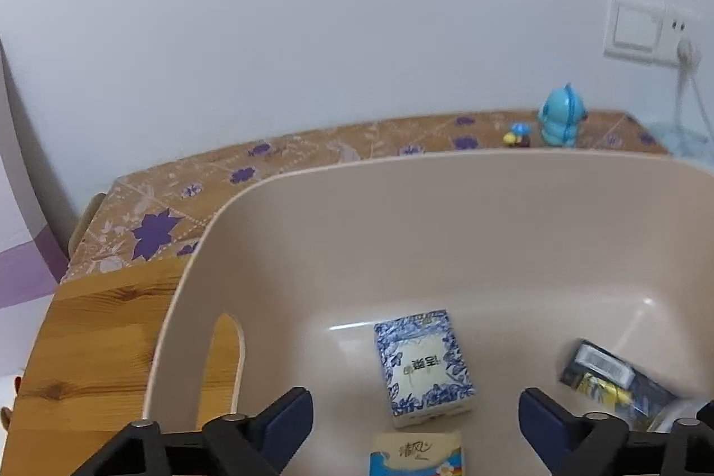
the blue-and-white flowered box est. width ... 4.5 cm
viewer distance to the beige bin ... 25.2 cm
